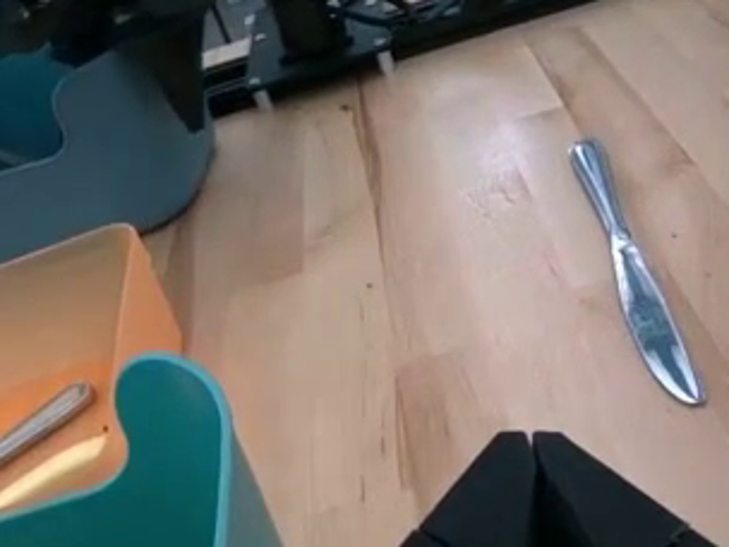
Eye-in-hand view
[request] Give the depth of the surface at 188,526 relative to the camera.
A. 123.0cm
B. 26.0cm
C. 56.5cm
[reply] B. 26.0cm
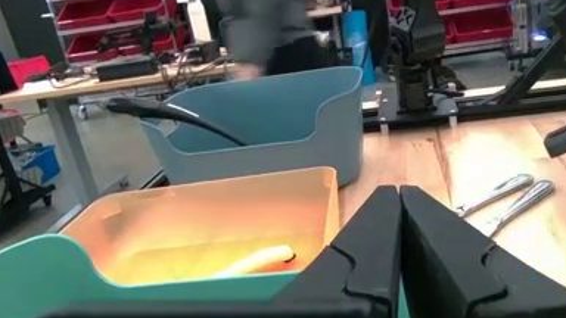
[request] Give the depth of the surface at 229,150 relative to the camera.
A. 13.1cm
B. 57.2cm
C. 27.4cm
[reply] B. 57.2cm
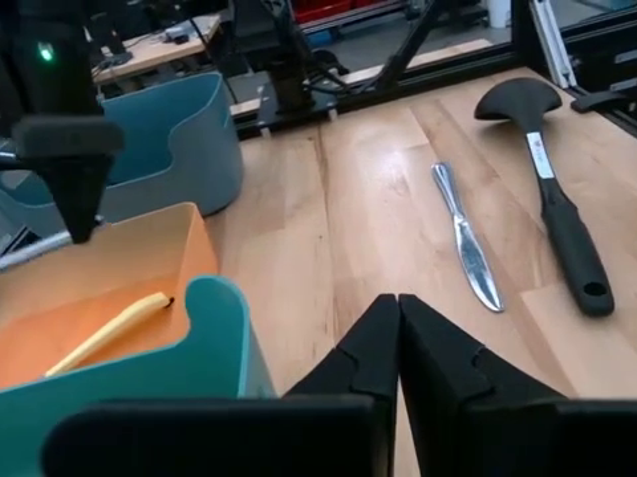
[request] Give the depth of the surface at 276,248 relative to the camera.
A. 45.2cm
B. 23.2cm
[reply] A. 45.2cm
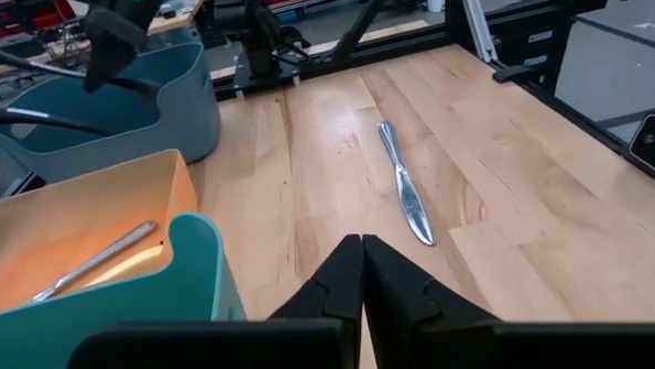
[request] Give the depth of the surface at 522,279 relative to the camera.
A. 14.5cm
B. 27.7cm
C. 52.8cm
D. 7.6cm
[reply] B. 27.7cm
